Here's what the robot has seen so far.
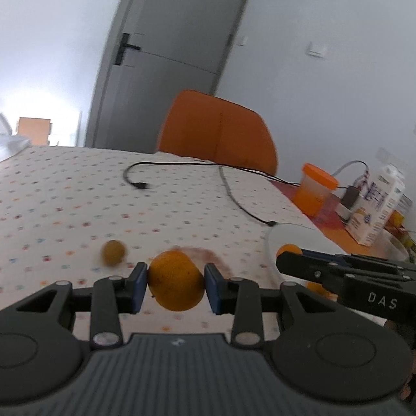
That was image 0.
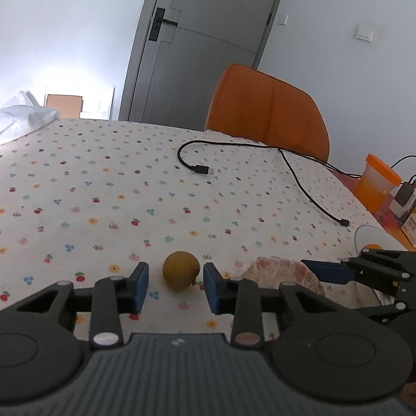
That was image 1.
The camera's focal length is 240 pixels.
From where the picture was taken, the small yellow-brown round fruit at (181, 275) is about 15.7 centimeters away.
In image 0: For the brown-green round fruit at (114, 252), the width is 2.7 centimeters.
